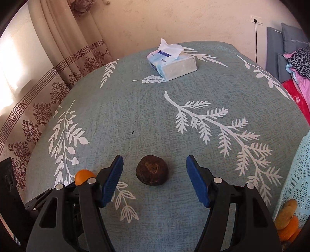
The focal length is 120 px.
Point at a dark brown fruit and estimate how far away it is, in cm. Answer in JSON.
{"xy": [152, 172], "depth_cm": 13.4}
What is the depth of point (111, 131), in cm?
22.5
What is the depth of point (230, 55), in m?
0.28
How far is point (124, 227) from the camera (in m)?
0.11
